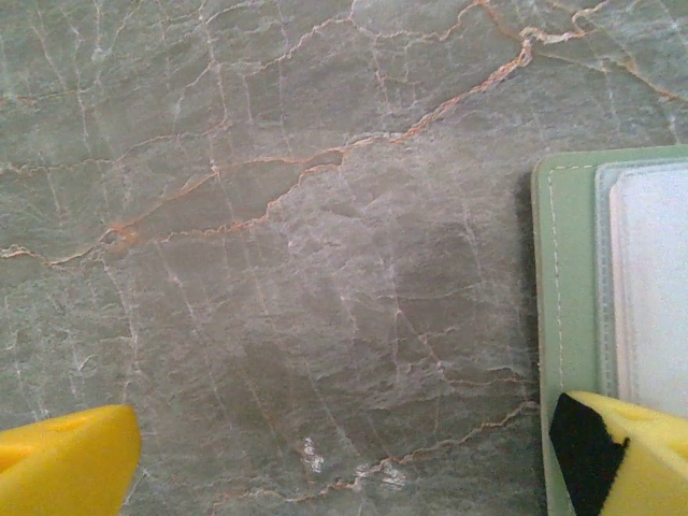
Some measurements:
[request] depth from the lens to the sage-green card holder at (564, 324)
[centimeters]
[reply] 10.1 cm.
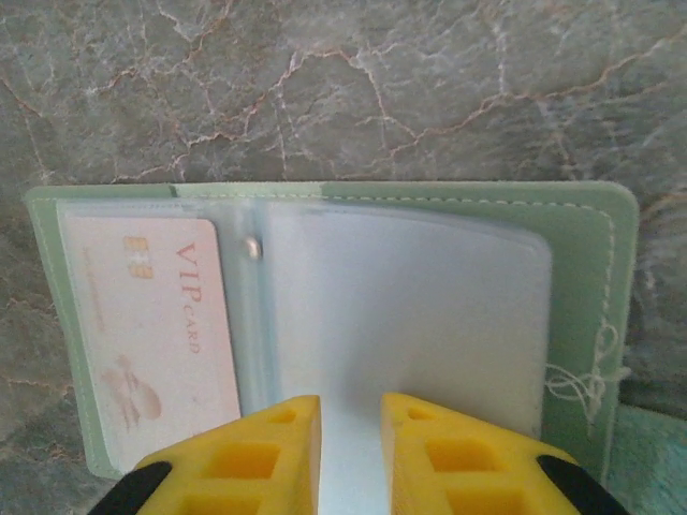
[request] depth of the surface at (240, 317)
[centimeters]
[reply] 11.1 cm.
